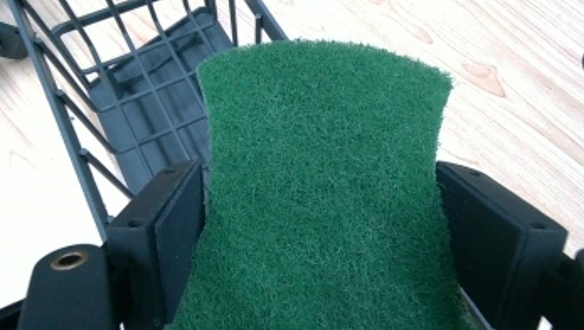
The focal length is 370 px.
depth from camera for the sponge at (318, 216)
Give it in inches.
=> It's about 3.2 in away.
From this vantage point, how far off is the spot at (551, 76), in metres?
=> I'd estimate 0.282 m.
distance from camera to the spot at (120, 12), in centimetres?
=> That's 20.1 cm.
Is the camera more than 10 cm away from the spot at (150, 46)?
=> Yes.
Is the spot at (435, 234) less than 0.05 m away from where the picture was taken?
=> No.
